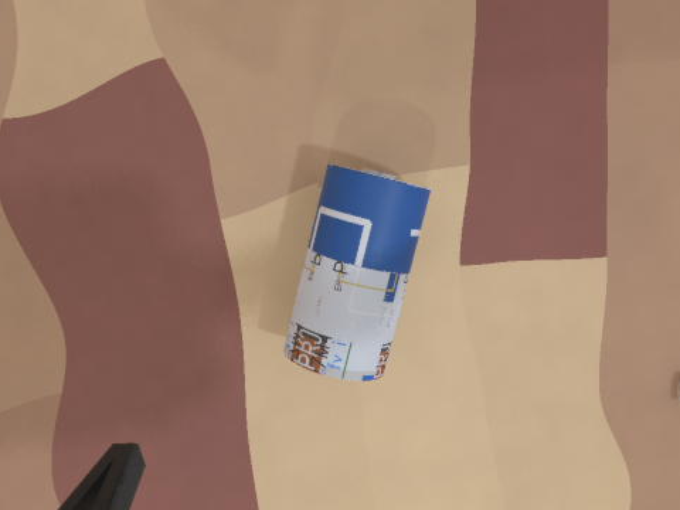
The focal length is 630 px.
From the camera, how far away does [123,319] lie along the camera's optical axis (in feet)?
0.679

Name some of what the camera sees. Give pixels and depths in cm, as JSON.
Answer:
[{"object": "battery", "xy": [354, 274], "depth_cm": 18.2}]

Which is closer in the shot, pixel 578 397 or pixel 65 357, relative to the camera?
pixel 65 357

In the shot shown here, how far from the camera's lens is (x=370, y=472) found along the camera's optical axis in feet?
0.751

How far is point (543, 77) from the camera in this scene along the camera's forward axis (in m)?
0.214

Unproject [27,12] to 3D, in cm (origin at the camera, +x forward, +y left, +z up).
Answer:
(18.8, 9.0, 7.0)

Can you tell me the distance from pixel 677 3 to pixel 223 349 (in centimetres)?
20.1

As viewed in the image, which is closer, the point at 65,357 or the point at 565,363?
the point at 65,357

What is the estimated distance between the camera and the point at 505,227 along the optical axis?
22.1cm

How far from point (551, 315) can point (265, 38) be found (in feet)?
0.458

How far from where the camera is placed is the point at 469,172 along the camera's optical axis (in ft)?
0.708

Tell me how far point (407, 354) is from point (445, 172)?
0.217 feet

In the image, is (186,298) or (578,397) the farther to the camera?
(578,397)

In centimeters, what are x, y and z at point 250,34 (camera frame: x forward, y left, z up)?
(19.8, 2.8, 6.9)

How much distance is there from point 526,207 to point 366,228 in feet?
0.238

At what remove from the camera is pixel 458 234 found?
21.9 cm

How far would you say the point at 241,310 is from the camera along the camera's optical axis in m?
0.212

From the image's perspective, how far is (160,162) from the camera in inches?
7.89
